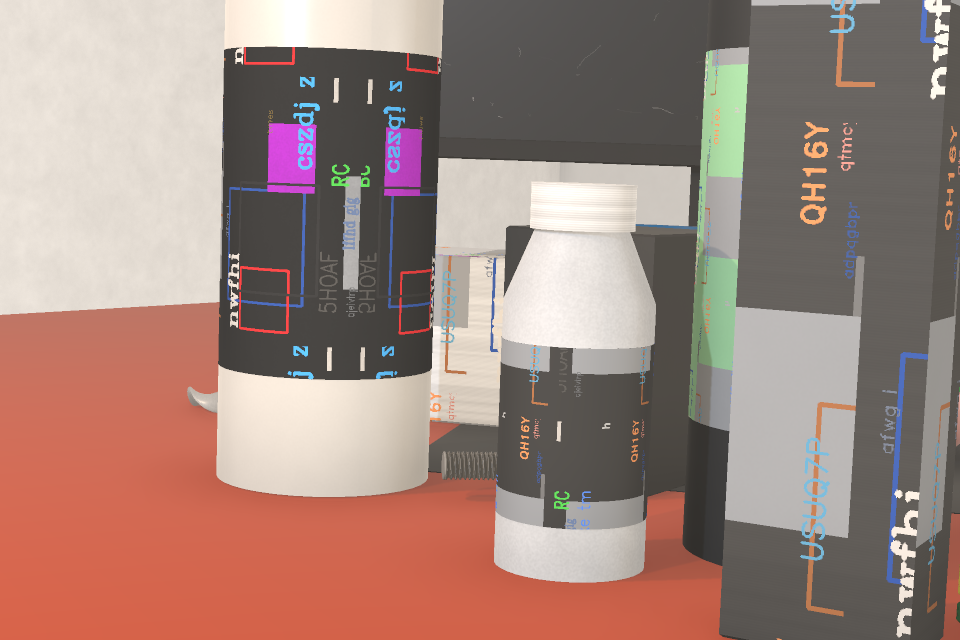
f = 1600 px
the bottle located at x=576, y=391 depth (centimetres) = 43.7
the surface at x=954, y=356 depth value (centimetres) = 38.7
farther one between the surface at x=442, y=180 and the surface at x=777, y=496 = surface at x=442, y=180
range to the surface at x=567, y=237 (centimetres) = 44.2
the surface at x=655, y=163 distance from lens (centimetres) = 90.2
